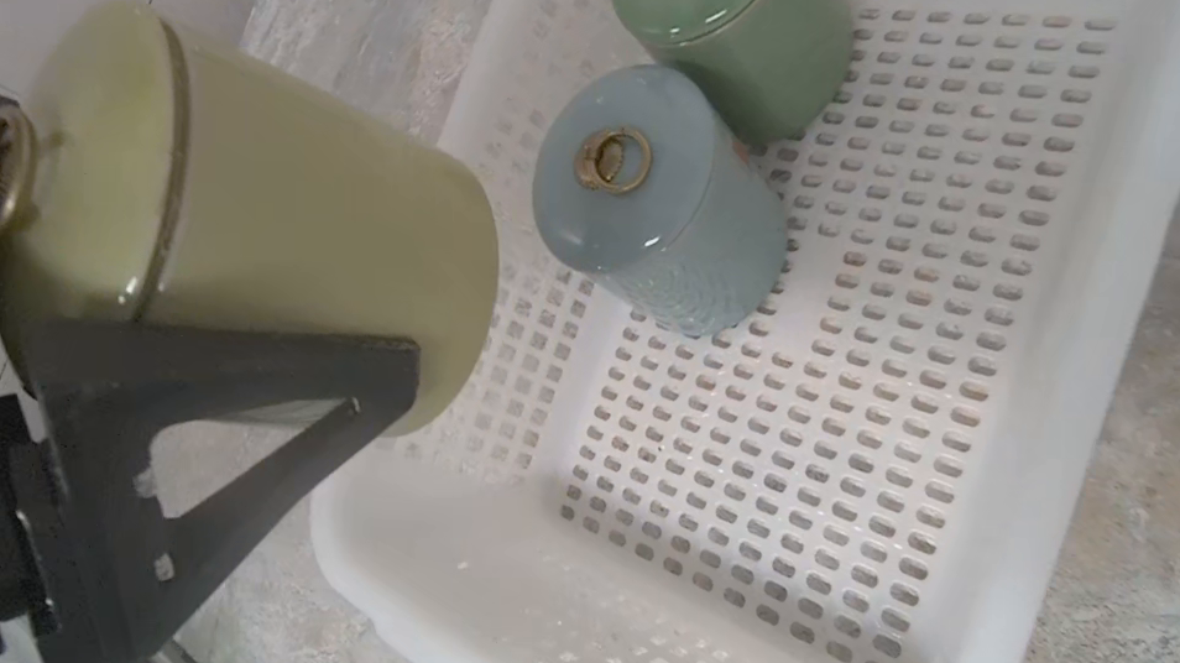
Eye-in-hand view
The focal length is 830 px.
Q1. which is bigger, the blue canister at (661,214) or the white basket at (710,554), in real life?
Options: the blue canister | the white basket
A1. the white basket

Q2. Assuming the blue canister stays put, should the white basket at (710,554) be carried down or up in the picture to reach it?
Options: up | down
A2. up

